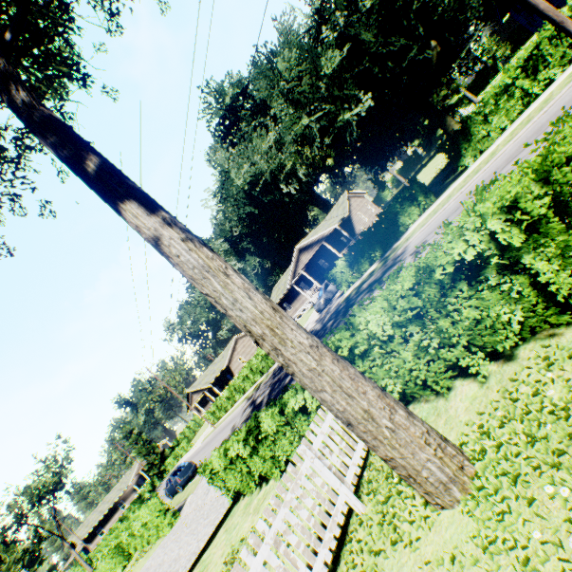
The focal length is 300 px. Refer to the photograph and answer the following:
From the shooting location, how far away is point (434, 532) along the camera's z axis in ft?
12.8

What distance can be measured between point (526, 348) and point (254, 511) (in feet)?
29.0

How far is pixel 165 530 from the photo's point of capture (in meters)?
17.7

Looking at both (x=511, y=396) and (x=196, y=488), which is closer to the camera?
(x=511, y=396)

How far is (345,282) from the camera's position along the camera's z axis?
81.6 ft

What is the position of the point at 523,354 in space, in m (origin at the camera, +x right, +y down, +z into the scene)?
(3.67, 1.05, 4.76)

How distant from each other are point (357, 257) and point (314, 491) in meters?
19.7

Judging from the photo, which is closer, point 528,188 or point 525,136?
point 528,188

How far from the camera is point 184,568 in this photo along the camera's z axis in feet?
33.8

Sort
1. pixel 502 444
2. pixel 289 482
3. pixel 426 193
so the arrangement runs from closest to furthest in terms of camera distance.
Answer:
pixel 502 444, pixel 289 482, pixel 426 193

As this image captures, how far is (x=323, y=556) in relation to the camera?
15.0 feet

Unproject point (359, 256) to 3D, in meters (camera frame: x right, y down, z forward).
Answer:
(5.58, -2.28, 23.30)

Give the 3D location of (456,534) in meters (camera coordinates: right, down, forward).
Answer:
(2.02, 2.94, 3.66)

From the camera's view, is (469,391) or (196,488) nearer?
(469,391)

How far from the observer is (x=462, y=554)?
340 cm

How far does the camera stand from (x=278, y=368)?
2803cm

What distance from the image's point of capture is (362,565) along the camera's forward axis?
4.43m

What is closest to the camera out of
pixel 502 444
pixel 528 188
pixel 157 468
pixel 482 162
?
pixel 528 188

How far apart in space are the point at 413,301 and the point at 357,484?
3.88m

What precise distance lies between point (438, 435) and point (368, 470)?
7.99 feet

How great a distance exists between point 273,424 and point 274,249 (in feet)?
182

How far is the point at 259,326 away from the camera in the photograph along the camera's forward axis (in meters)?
4.16

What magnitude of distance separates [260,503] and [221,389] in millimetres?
49875
